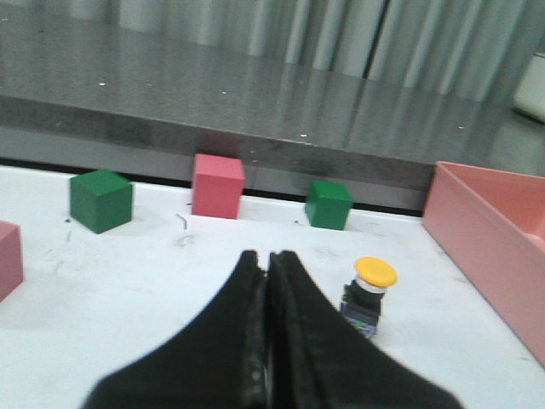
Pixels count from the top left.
The camera sees point <43, 382> at a depth of 29.3 cm.
From the camera's viewpoint, the farther of point <393, 256> and point <441, 349> is point <393, 256>.
The image puts point <16, 158> at a depth of 54.2 cm.
